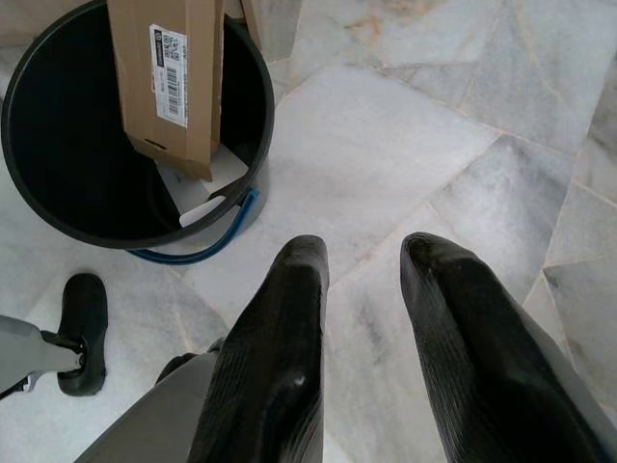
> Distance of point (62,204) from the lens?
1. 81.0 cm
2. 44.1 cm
2.
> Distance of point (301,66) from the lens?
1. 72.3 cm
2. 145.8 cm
1.
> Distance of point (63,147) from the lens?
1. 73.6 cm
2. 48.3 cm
2.
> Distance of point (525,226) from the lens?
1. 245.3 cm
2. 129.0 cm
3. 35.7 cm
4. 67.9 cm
4.
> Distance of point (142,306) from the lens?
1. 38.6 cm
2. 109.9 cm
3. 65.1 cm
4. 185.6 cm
3.
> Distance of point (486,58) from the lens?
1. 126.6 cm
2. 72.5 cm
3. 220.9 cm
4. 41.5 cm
2.
